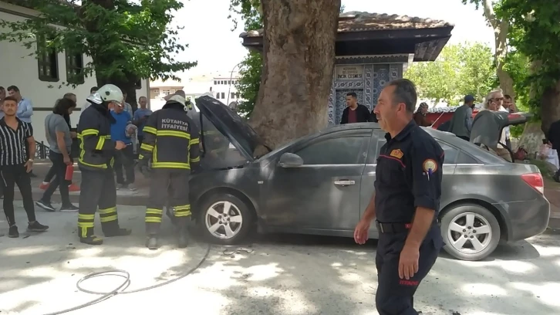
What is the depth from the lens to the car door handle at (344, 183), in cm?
540.6
